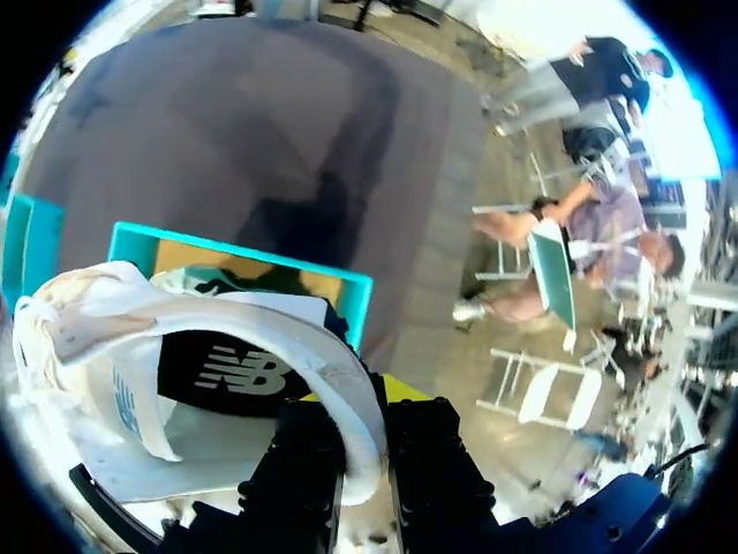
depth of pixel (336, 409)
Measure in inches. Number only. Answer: 2.9
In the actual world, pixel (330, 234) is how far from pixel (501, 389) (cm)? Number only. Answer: 171.5
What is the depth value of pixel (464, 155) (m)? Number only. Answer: 0.485
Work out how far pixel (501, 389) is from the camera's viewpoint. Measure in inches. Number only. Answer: 57.8
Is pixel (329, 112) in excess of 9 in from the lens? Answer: yes
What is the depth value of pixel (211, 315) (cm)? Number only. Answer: 7.4
